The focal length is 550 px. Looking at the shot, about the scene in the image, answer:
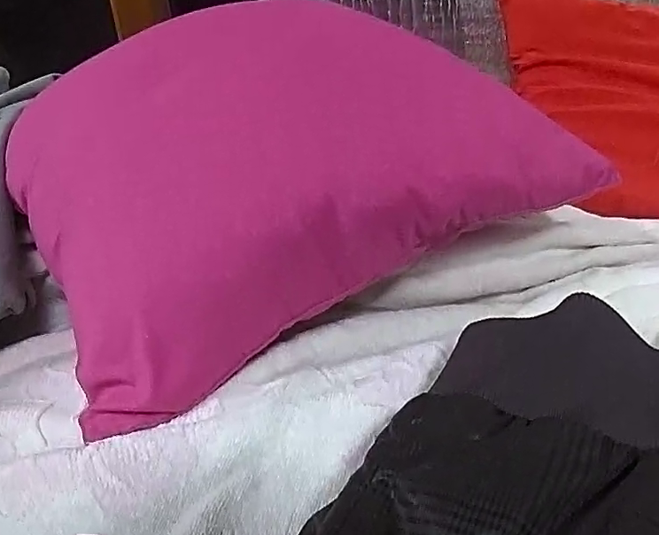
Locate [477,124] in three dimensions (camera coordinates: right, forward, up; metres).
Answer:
(0.098, 0.346, 0.098)

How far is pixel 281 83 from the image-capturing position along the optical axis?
0.358 meters

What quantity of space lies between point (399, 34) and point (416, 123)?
123 millimetres

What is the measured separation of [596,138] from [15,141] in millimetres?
602

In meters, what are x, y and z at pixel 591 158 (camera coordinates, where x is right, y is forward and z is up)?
(0.184, 0.352, 0.086)

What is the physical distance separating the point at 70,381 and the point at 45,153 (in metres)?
0.173

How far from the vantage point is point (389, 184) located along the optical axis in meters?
0.310

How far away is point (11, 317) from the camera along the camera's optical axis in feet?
1.223

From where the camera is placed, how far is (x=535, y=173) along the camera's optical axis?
13.09 inches

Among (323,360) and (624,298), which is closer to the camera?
(323,360)

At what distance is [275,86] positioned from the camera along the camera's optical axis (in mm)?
356

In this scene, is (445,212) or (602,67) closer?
(445,212)

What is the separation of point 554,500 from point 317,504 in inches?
4.17

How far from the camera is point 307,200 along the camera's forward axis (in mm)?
302

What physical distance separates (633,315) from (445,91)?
0.665 feet

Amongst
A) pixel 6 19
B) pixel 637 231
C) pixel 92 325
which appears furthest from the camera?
pixel 6 19

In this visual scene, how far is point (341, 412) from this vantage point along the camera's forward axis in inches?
10.82

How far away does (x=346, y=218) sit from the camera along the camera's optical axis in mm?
301

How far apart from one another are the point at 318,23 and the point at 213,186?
0.653 feet

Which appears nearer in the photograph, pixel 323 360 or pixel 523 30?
pixel 323 360

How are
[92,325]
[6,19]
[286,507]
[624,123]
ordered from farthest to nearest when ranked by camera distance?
[6,19], [624,123], [92,325], [286,507]

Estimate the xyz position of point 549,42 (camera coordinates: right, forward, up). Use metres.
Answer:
(0.297, 0.654, 0.318)

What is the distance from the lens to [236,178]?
31.1cm
